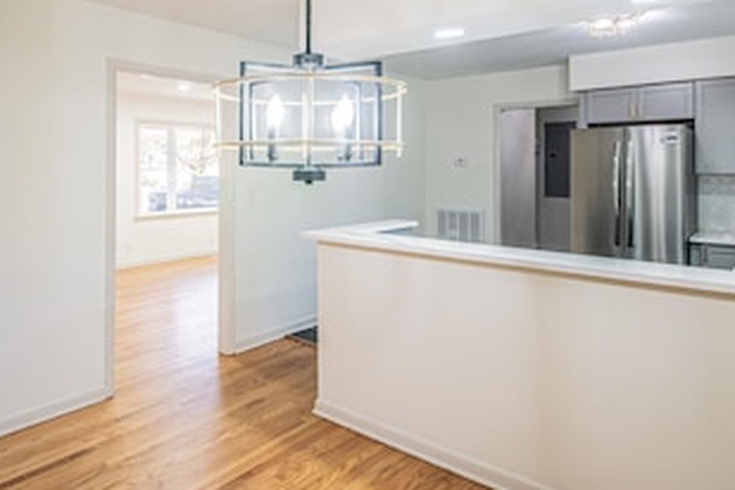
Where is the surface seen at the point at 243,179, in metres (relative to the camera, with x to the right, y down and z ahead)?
(-0.97, -0.52, 4.10)

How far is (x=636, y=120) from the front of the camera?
15.7ft

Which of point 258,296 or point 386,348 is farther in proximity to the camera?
point 258,296

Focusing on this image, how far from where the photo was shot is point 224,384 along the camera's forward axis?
3714mm

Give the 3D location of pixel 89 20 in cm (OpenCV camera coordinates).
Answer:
(-165, -132, 289)

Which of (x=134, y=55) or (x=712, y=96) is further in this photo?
(x=712, y=96)

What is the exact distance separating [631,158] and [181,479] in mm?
3871

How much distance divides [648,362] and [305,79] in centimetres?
175

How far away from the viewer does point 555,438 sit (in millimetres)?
2642

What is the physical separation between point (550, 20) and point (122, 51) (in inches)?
95.8

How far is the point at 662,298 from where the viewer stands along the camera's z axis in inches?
91.8

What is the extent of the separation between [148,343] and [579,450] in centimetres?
318

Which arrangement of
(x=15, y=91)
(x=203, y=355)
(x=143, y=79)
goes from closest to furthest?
(x=15, y=91) < (x=203, y=355) < (x=143, y=79)

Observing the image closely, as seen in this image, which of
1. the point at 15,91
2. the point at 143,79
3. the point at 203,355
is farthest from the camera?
the point at 143,79

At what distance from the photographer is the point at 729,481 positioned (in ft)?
7.56

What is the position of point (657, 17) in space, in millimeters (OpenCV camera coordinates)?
(1860, -1520, 3708)

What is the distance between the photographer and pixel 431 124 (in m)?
6.12

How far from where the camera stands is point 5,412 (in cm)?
289

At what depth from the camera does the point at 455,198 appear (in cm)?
614

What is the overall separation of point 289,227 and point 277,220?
15 cm

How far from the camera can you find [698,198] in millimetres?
4914

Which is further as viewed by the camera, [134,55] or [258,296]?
[258,296]

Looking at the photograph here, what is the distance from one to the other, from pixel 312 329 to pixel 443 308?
2254 millimetres
